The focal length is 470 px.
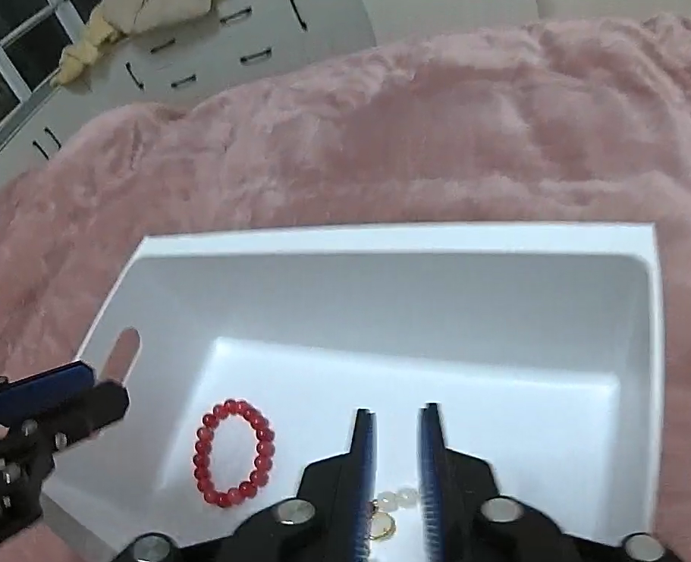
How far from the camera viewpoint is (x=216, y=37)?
4.723 feet

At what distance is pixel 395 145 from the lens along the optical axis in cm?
36.4

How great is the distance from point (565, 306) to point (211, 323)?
0.237 meters

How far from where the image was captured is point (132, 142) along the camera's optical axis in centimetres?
61.4

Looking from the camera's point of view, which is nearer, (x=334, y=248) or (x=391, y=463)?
(x=334, y=248)

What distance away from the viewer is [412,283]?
0.669 feet

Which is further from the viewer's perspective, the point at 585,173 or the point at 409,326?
the point at 585,173

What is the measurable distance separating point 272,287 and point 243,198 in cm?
19.6

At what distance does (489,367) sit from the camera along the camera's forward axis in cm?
23.9

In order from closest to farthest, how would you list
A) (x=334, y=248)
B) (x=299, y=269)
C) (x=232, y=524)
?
1. (x=334, y=248)
2. (x=299, y=269)
3. (x=232, y=524)

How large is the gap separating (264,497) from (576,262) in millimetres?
212

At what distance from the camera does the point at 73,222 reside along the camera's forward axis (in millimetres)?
540

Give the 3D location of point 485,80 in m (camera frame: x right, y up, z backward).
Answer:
(0.122, 0.183, -0.381)

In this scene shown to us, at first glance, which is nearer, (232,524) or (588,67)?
(232,524)

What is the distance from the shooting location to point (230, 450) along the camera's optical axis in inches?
11.10

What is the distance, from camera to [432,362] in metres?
0.255

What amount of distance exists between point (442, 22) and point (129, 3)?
3.866ft

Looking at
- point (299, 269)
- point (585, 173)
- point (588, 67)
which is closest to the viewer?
point (299, 269)

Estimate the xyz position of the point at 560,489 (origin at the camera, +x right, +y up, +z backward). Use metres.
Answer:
(0.101, -0.100, -0.190)

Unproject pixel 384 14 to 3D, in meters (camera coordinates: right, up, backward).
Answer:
(0.073, 0.611, -0.940)

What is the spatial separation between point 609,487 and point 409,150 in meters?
0.273

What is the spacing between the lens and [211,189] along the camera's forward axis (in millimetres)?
451
